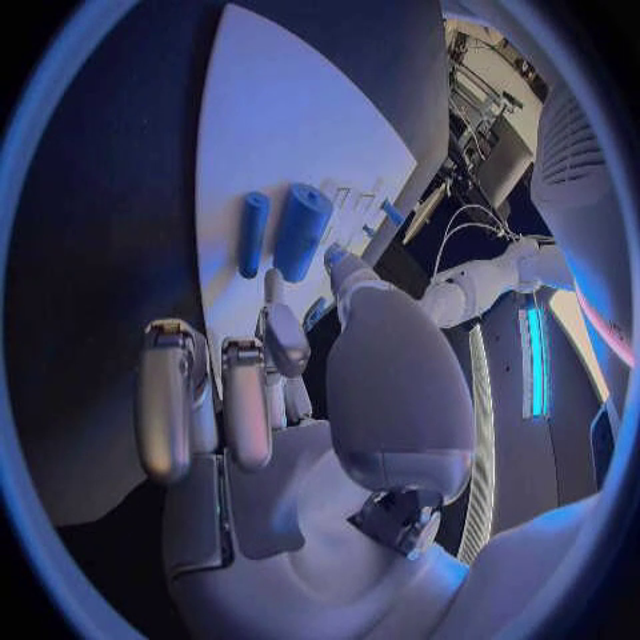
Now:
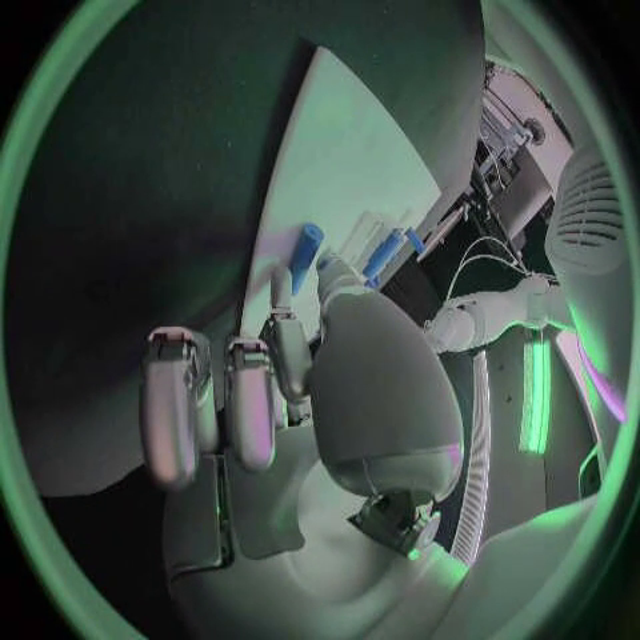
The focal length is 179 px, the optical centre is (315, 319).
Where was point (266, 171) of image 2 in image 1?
[192, 144]
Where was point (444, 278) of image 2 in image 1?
[430, 254]
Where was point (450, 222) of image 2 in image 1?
[432, 200]
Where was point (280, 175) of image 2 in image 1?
[207, 144]
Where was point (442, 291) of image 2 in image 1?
[429, 267]
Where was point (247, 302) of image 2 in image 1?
[206, 295]
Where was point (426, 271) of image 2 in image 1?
[412, 251]
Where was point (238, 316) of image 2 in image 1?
[199, 311]
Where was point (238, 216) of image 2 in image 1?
[170, 199]
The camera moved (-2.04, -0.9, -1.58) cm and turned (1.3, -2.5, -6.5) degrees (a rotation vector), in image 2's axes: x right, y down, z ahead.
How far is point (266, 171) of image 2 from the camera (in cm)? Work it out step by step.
Match in image 1: (192, 144)
Lens distortion: too large to triangulate
Depth ≈ 7.2 cm
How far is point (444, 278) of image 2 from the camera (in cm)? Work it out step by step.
Match in image 1: (430, 254)
Lens distortion: too large to triangulate
Depth ≈ 241.9 cm
